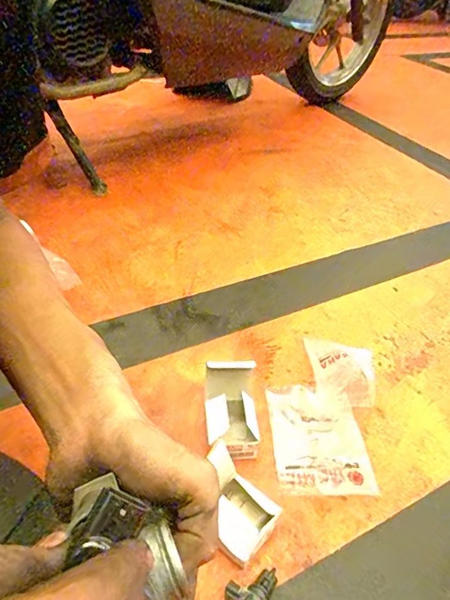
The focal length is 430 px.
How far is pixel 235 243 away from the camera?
0.815 metres

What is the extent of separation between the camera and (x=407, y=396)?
569 mm

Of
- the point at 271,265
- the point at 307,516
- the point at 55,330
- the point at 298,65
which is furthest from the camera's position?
the point at 298,65

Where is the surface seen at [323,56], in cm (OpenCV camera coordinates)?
(29.8, -73.7, 131.5)

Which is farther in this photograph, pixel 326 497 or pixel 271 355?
pixel 271 355

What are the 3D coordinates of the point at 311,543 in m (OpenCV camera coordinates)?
(0.085, 0.239, 0.426)

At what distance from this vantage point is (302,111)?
1.354 meters

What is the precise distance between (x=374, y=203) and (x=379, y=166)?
0.630 feet

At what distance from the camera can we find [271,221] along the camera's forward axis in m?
0.875

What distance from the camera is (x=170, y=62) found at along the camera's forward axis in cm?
81.1

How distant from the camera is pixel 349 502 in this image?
0.456 meters

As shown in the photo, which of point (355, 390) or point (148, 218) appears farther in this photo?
point (148, 218)

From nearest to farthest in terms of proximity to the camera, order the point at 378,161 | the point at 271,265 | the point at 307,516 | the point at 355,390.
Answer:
the point at 307,516, the point at 355,390, the point at 271,265, the point at 378,161

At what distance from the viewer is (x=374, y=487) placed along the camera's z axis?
1.541 ft

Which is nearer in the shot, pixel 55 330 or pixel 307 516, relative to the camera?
pixel 55 330

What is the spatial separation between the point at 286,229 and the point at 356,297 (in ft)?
0.678

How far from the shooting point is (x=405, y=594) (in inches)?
15.83

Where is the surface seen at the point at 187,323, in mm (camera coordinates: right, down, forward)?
(-57, 36, 656)

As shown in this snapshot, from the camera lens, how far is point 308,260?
2.587ft

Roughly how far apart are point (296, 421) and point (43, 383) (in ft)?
1.130

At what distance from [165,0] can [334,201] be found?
48.8 centimetres

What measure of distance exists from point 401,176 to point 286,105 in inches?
21.04

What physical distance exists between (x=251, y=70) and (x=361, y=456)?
2.898ft
